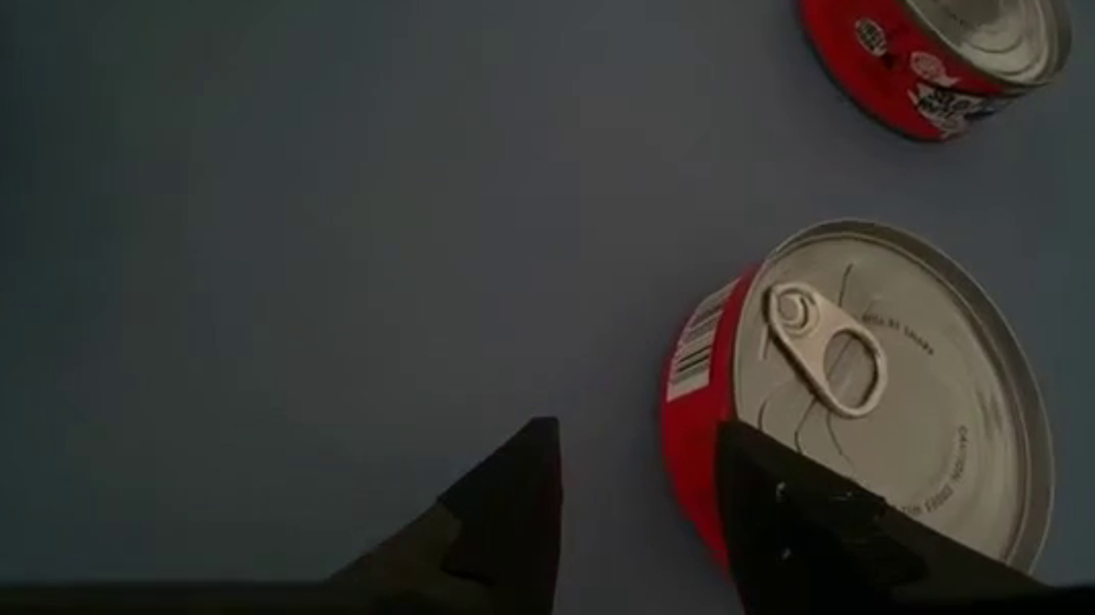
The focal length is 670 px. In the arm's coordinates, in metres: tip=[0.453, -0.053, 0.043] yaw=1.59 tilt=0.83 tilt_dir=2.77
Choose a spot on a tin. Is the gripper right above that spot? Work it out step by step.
Tin: at (850, 350)
Spot straight below the gripper: (572, 490)
Offset right in the image ≈ 0.051 m
Offset up in the image ≈ 0.027 m
Image right, in the arm's axes = (cos(yaw), sin(yaw)) = (cos(1.59), sin(1.59)) = (-0.019, 1.000)
Image up, in the arm's axes = (-sin(yaw), cos(yaw)) = (-1.000, -0.019)
Move = offset right × image right + offset up × image up = 0.051 × (-0.019, 1.000) + 0.027 × (-1.000, -0.019) = (-0.028, 0.050) m
Target = tip + move = (0.453, -0.053) + (-0.028, 0.050) = (0.425, -0.003) m
Distance to move = √((-0.028)² + 0.050²) = 0.057 m
Lined up (within 0.02 m)? 0.057 ≥ 0.02, so no
